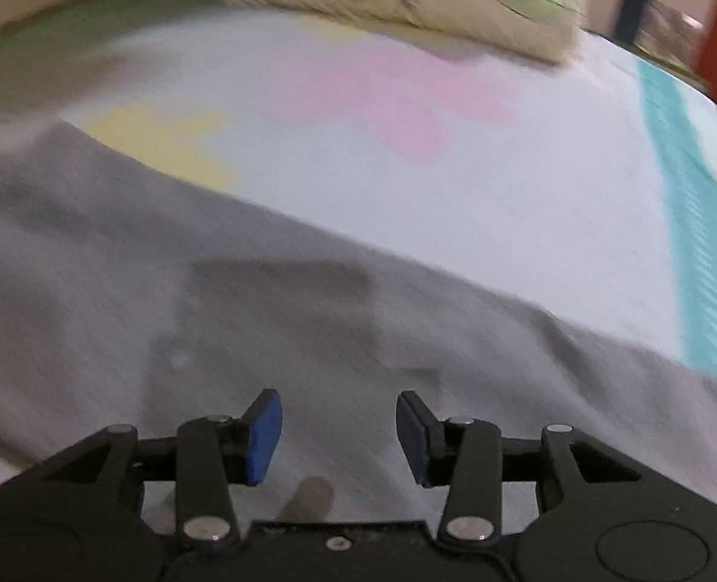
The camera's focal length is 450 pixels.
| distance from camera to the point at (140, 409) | 16.1 centimeters |
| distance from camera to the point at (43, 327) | 17.9 centimeters |
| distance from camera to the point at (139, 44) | 53.3 centimeters |
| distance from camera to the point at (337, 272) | 22.3 centimeters |
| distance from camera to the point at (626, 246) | 28.7 centimeters |
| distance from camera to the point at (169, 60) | 47.8 centimeters |
